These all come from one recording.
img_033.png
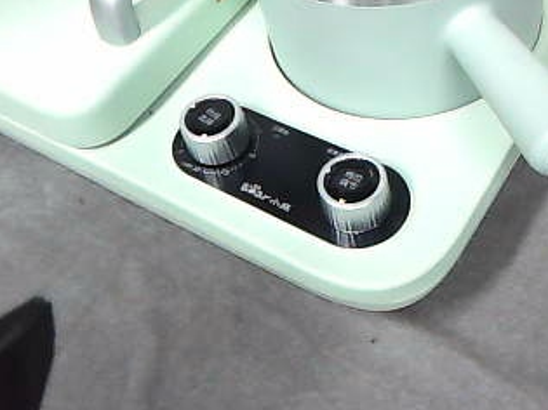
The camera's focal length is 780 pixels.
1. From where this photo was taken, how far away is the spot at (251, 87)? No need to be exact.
432 mm
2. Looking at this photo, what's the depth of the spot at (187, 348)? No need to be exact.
413 mm
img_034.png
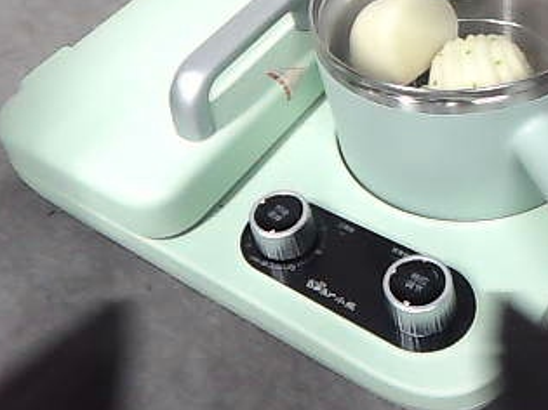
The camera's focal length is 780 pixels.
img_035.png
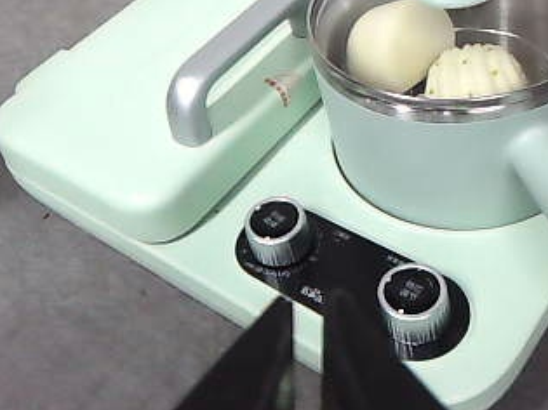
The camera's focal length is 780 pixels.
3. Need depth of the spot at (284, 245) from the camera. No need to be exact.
406 mm
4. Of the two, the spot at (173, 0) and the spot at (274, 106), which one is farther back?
the spot at (173, 0)
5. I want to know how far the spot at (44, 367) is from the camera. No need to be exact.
478 mm
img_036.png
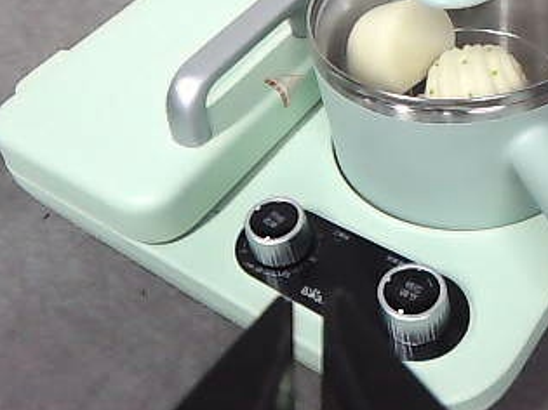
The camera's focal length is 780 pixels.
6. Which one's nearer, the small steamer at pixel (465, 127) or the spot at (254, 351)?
the spot at (254, 351)
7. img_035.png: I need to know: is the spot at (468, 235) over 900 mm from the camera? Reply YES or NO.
NO
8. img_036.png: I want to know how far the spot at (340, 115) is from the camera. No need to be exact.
396 mm
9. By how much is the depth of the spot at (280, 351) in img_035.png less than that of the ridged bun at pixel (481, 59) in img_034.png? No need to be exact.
289 mm
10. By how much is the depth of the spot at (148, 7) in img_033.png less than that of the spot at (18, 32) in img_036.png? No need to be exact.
307 mm
